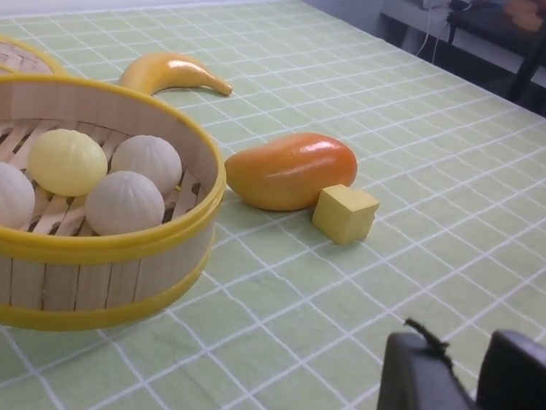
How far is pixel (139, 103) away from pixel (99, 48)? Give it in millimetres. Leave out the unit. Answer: 271
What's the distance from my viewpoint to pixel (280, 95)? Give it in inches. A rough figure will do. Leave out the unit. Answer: 30
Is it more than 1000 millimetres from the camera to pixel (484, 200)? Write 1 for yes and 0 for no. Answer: 0
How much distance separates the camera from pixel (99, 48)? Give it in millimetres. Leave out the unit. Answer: 758
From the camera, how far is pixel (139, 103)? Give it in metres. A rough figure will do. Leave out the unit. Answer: 0.53
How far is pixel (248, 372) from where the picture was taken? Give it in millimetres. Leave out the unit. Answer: 393
